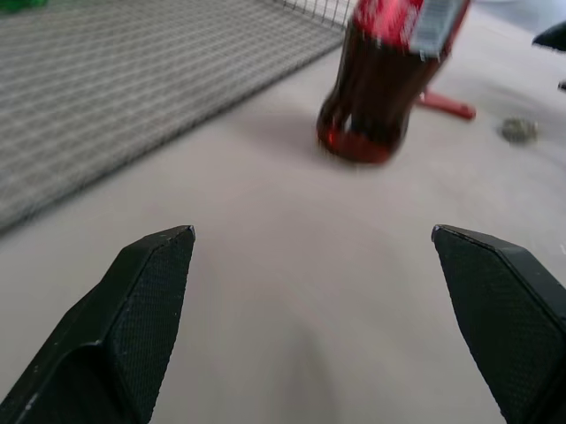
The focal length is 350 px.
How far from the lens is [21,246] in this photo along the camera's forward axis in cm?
12.7

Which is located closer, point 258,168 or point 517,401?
point 517,401

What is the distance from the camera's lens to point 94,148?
0.559ft

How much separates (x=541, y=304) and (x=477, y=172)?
19.1 centimetres

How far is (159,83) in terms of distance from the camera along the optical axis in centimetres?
22.5

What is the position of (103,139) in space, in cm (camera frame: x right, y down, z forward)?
(-9.1, -3.7, 17.6)

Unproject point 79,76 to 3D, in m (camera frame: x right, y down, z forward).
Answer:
(-0.125, -0.084, 0.213)

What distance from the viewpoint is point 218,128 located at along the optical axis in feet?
0.67

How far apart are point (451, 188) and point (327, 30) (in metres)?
0.24

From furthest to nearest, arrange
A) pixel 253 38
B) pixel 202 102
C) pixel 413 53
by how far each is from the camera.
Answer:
pixel 253 38 → pixel 202 102 → pixel 413 53

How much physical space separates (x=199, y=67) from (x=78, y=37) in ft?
0.29

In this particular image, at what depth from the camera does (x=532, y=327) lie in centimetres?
6.2

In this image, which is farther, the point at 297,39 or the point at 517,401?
the point at 297,39

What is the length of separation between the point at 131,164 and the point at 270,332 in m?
0.10

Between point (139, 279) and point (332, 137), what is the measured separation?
0.17m

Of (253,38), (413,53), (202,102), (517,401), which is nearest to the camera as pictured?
(517,401)

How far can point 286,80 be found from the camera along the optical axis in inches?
10.43

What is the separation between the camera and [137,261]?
0.07m

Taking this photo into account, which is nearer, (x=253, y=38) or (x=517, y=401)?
(x=517, y=401)

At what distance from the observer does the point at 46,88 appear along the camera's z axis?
0.650 feet

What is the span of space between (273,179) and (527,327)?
0.14m

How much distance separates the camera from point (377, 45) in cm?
17.6

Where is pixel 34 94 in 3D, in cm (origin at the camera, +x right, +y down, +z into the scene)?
(-13.7, -6.6, 19.3)
